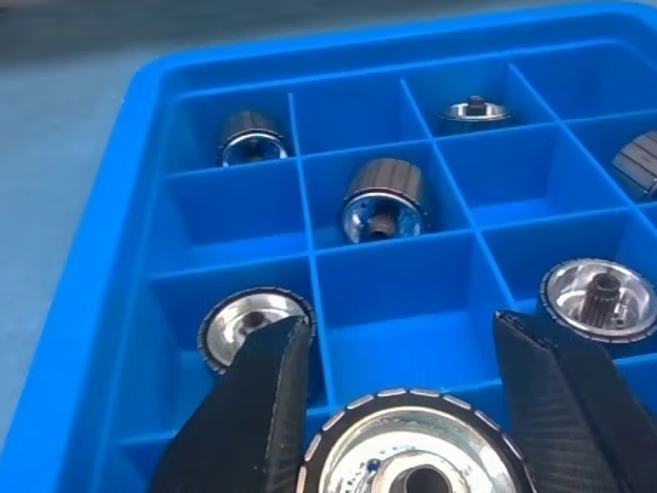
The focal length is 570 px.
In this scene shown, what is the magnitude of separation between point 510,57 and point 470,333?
0.139 meters

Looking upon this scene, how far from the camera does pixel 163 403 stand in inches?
6.74

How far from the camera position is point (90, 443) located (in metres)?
0.123

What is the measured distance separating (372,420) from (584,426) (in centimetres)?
4.7

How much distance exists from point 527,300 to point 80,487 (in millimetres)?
151

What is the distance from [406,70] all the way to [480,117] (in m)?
0.040

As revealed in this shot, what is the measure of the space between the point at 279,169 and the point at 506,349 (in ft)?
0.423

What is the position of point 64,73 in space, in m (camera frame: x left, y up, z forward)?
(0.195, 0.128, 0.424)

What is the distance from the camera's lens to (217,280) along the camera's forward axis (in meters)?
0.181

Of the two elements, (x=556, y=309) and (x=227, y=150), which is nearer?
(x=556, y=309)

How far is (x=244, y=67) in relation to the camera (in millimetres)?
257

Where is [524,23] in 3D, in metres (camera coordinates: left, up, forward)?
(-0.088, 0.100, 0.256)

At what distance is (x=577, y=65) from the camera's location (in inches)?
10.29

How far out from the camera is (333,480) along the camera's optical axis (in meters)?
0.104

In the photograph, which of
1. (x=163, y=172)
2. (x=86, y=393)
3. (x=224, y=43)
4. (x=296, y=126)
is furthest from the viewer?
(x=224, y=43)

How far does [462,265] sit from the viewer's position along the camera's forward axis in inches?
7.47

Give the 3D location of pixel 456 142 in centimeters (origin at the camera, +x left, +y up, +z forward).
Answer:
(-5.1, 4.1, 22.6)

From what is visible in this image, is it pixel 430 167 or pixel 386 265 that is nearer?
pixel 386 265

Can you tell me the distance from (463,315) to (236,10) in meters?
0.371

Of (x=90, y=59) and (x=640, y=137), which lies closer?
(x=640, y=137)

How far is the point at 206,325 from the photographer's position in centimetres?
17.3

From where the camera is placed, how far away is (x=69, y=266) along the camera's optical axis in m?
0.159

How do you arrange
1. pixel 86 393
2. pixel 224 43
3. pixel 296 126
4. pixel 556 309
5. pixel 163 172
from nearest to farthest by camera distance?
pixel 86 393 < pixel 556 309 < pixel 163 172 < pixel 296 126 < pixel 224 43
